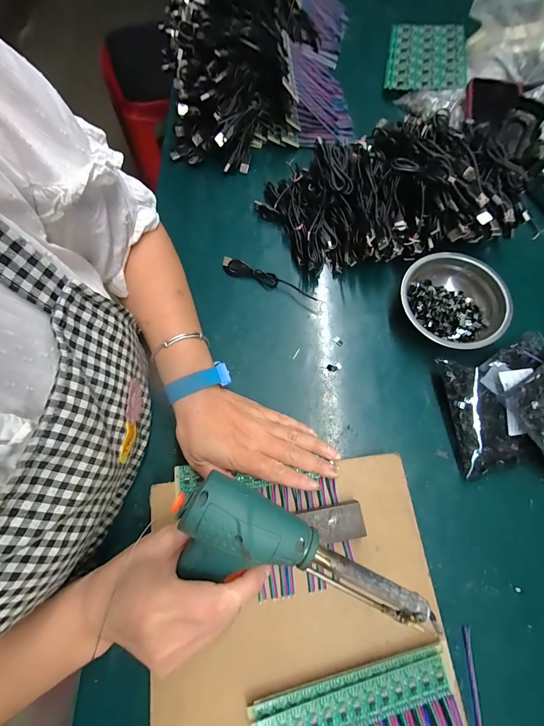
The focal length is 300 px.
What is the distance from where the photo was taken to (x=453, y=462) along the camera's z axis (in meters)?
0.345

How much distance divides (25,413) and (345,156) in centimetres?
48.2

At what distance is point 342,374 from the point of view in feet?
1.245

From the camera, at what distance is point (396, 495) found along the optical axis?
0.973ft

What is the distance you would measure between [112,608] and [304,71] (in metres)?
0.750

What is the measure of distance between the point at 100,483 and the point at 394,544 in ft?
0.864

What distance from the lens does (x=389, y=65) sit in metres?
0.572

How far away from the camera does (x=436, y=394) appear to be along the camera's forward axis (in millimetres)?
367

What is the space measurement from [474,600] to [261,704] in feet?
0.741

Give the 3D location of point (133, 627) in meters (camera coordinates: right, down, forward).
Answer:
(-0.091, 0.175, 0.199)

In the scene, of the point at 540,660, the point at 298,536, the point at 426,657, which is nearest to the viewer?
the point at 298,536

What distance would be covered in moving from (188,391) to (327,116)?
519 millimetres

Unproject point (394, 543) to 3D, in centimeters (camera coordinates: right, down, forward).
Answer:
(11.5, 17.0, 28.1)

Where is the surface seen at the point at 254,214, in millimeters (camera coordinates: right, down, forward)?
(-26, -223, 459)

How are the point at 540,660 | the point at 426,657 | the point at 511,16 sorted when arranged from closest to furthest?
1. the point at 426,657
2. the point at 540,660
3. the point at 511,16

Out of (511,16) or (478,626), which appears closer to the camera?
(478,626)

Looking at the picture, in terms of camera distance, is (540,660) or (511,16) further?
(511,16)

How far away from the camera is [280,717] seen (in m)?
0.234

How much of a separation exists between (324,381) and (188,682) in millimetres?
308

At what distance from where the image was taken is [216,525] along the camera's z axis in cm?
18.9

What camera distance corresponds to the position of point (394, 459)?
311 millimetres

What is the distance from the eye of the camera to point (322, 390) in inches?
14.70

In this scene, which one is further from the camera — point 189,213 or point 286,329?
point 189,213
